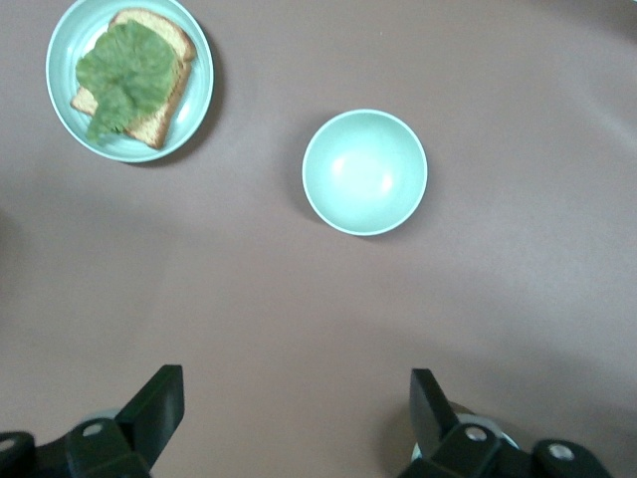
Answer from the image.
Q1. From where this photo was taken, how far away is the spot at 271,160?
A1. Roughly 0.475 m.

Q2. Range to the spot at 84,155?
A2. Roughly 0.484 m.

Q3. Compute the norm of the vector from the spot at 123,335 to the spot at 84,155.
A3. Roughly 0.236 m.

Q4. Find the depth of the spot at 473,130.
A4. Roughly 0.462 m.

